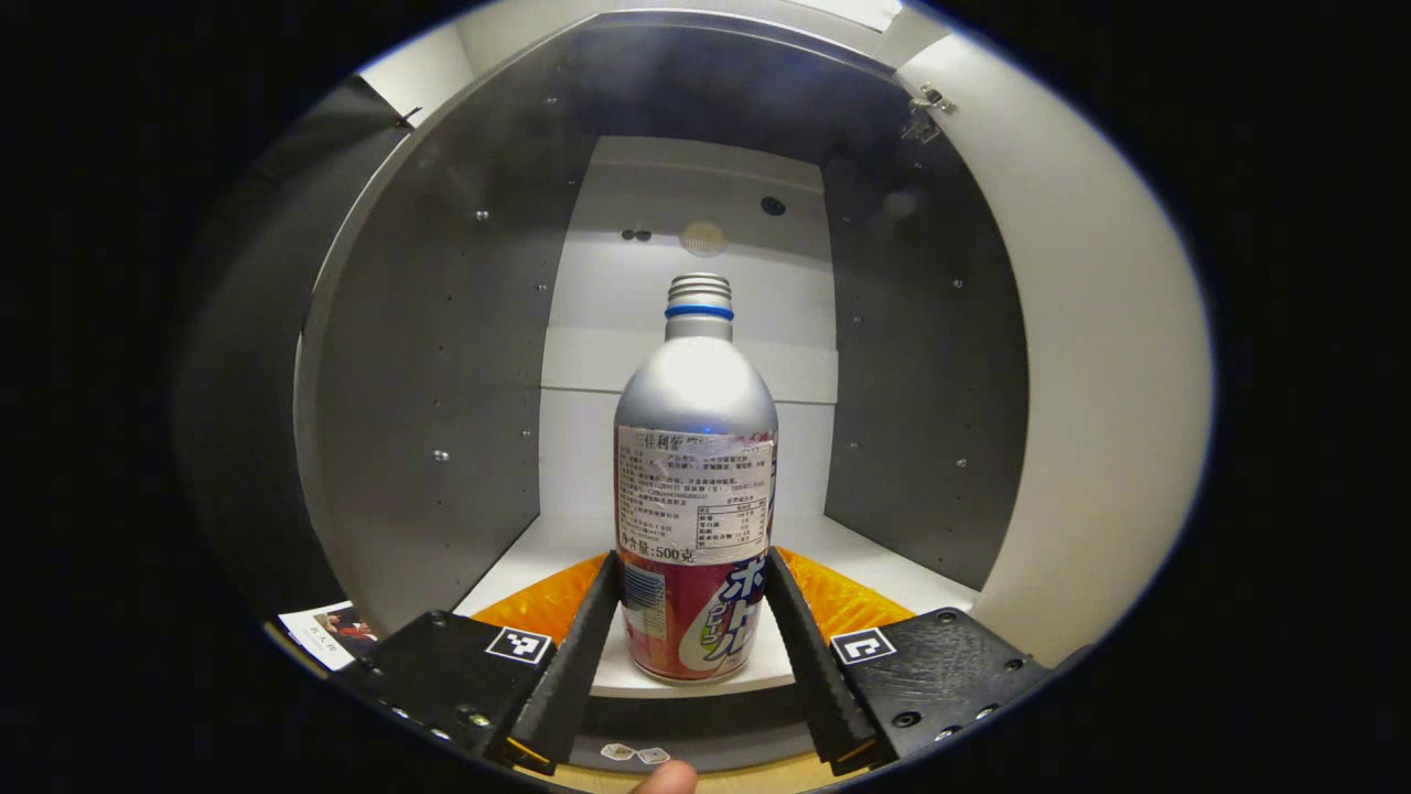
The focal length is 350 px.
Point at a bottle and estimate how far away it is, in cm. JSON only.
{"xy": [696, 485], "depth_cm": 9.5}
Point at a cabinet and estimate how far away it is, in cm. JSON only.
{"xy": [441, 364], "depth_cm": 15.2}
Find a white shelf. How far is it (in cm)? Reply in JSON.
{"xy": [882, 565], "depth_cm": 24.7}
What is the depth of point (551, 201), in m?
0.282
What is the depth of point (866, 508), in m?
0.327
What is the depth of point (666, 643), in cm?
10.0
